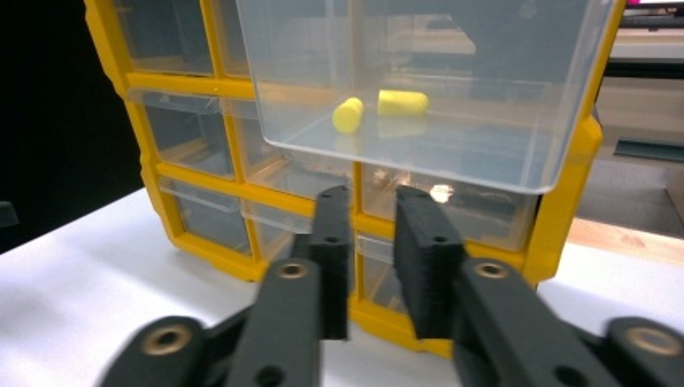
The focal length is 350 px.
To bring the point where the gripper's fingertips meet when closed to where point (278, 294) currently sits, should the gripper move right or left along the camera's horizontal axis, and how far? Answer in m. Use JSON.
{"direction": "left", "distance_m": 0.021}

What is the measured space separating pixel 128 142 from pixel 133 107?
4.109 ft

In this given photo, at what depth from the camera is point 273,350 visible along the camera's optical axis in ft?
0.174

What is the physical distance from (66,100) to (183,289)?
1.179 metres

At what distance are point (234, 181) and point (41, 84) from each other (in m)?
1.201

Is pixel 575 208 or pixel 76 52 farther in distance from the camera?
pixel 76 52

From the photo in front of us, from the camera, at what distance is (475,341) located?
70 mm

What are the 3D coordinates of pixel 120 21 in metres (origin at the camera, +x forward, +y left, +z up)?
(0.310, 0.197, 0.153)

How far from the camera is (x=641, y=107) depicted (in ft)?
3.800

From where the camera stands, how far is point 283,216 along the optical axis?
12.15 inches

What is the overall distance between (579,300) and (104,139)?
1.532 meters

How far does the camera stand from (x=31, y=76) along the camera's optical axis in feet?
3.538

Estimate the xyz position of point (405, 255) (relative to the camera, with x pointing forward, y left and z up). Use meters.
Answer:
(0.094, -0.017, -0.017)

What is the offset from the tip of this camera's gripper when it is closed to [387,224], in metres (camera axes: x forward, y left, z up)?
(0.147, -0.026, -0.017)

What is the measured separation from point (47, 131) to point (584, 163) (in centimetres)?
148.8

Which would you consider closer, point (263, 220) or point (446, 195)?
point (446, 195)

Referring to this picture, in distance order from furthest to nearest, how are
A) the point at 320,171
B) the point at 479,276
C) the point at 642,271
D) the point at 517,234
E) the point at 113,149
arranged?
the point at 113,149, the point at 642,271, the point at 320,171, the point at 517,234, the point at 479,276

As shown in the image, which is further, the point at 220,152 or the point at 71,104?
the point at 71,104

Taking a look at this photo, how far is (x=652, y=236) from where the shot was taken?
0.451 meters

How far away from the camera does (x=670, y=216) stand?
4.982 ft

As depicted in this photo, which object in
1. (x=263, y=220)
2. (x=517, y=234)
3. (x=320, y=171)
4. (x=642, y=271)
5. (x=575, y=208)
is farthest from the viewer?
(x=642, y=271)

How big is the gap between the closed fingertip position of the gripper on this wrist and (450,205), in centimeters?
13.6

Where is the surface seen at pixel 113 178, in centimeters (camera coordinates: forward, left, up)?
(140.0, 91.4, 6.0)

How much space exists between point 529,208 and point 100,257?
473 millimetres

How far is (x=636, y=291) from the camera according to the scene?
0.346 meters

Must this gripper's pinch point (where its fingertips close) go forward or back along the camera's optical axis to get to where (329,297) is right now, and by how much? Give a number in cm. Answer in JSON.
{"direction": "back", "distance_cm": 2.9}

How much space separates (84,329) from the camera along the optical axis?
1.098ft
